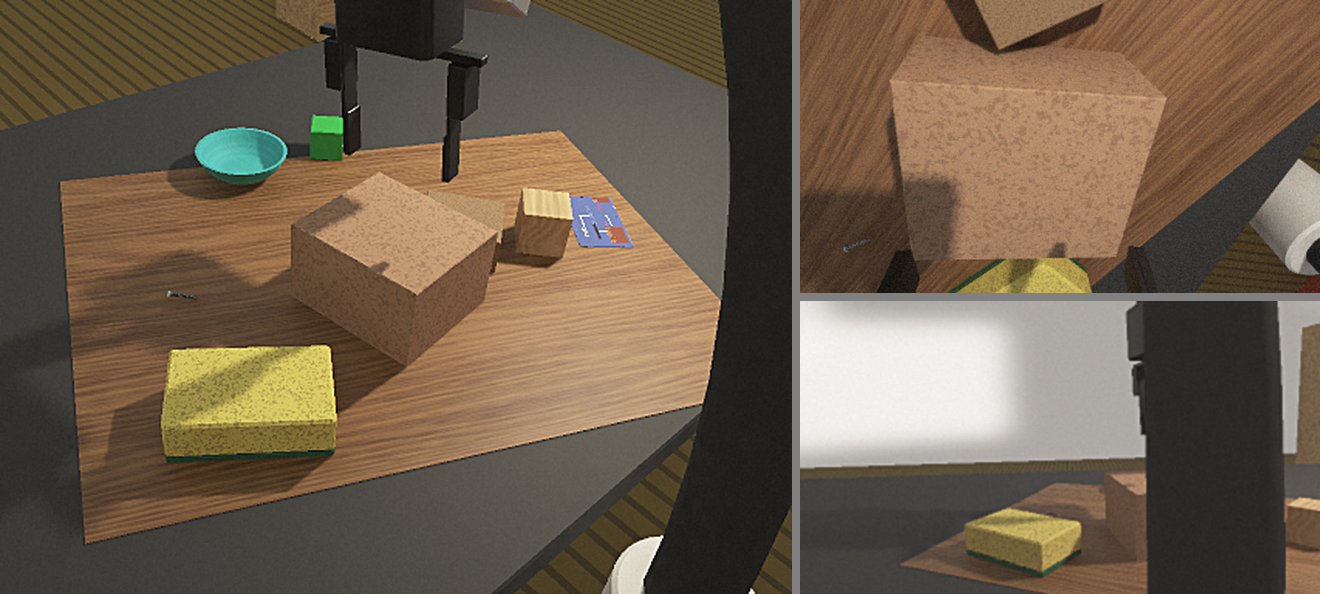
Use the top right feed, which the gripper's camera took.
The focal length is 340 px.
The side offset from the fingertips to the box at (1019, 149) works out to 0.1 inches left.
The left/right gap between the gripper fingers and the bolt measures 5.8 inches left.
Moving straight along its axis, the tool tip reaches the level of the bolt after 4.4 inches.
